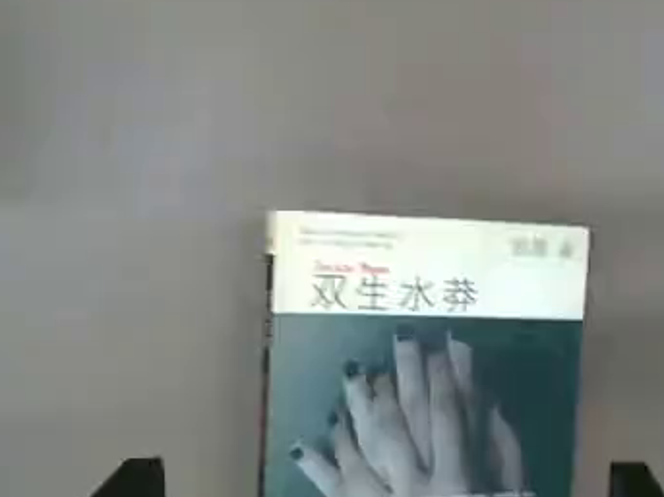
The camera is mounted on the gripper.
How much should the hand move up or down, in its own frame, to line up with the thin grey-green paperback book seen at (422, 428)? 3.2 inches down
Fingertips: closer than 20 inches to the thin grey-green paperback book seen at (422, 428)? Yep
